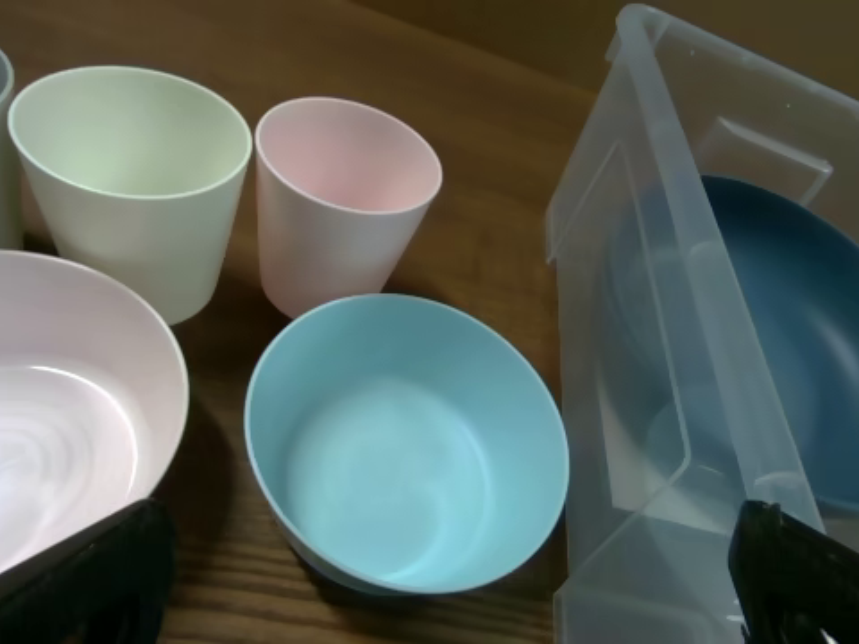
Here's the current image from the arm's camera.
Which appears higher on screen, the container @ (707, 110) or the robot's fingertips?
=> the container @ (707, 110)
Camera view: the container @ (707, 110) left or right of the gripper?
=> right
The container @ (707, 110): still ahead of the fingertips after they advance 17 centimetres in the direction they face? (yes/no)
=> yes
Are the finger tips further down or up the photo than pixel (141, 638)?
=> up
